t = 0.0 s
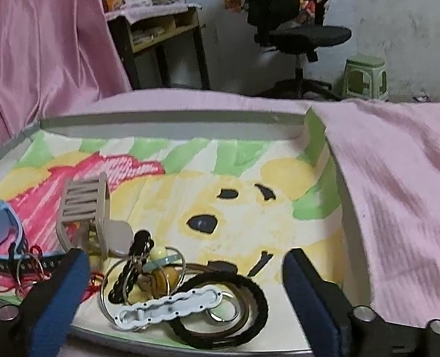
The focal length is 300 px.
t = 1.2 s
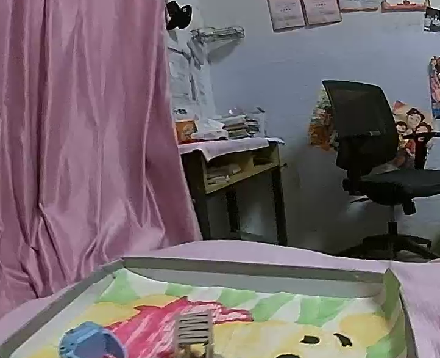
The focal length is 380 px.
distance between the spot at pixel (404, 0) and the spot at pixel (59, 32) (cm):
183.7
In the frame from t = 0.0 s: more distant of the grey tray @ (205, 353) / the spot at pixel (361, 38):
spot at pixel (361, 38)
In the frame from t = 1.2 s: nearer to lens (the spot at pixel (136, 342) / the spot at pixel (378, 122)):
spot at pixel (136, 342)
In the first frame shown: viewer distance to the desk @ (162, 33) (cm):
123.8
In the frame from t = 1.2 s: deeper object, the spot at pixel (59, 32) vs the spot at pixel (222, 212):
spot at pixel (222, 212)
